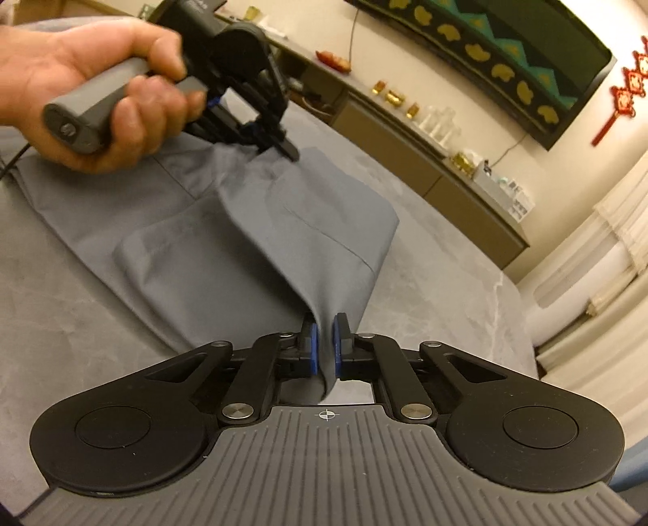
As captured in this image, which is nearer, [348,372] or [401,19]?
[348,372]

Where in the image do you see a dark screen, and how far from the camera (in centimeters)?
[527,61], 103.1 centimeters

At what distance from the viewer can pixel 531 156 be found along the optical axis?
1360mm

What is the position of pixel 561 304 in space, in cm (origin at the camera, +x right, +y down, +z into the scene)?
(127.6, 22.6, 128.5)

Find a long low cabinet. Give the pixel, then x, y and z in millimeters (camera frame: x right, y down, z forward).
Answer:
[405, 153], at (361, -521, 1345)

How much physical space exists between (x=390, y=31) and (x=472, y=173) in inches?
37.47

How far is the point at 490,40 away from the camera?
106.4 cm

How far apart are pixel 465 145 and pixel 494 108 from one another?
0.290 meters

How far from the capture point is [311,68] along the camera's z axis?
59.39 inches

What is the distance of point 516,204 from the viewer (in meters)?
1.487

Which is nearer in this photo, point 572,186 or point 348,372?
point 348,372

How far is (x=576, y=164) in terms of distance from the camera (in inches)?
48.65

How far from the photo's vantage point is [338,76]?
1391 millimetres

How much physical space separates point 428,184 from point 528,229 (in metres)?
0.792

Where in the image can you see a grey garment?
(251, 243)

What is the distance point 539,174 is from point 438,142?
0.652m

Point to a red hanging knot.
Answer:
(624, 93)

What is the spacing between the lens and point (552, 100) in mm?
1073

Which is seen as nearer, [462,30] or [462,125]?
[462,30]

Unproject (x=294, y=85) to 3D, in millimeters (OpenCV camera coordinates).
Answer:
(-199, -1005, 1487)

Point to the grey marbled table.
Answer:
[61,324]

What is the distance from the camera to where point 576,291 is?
121.4cm
